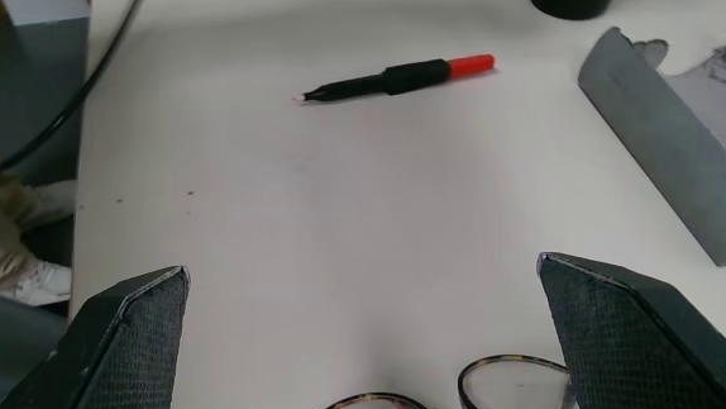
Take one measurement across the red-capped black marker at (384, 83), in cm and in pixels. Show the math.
Actual span ≈ 12.3 cm
Edge pixels: (313, 101), (493, 56)
Span in the image = √((493 − 313)² + (101 − 56)²) = 186 px
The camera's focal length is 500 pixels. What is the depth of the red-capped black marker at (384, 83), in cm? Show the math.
Distance = focal length × actual span / span in the image = 500 × 12.3 / 186 = 33.1 cm
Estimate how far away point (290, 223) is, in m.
0.252
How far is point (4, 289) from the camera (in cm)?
98.7
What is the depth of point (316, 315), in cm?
21.9
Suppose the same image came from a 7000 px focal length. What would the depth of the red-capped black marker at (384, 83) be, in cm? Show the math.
Distance = focal length × actual span / span in the image = 7000 × 12.3 / 186 = 462.9 cm
